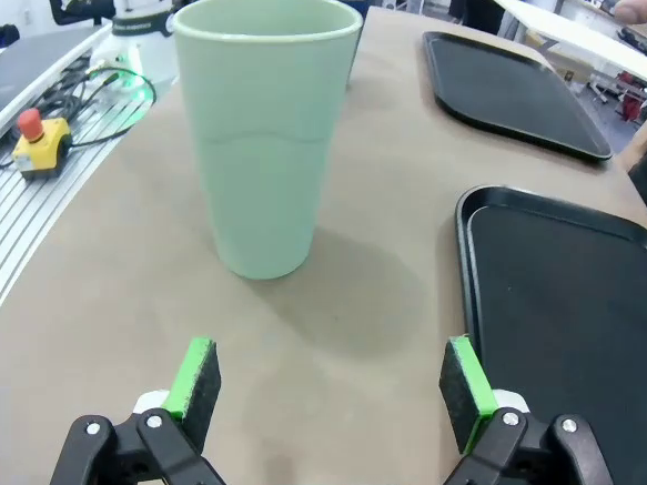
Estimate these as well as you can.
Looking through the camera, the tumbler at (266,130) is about seventeen centimetres away.
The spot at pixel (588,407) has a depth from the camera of twenty-one centimetres.
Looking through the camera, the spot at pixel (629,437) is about nineteen centimetres away.
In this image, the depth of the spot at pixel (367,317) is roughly twenty-five centimetres.
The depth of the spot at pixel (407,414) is twenty-one centimetres.
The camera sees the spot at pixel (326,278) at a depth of twenty-seven centimetres.
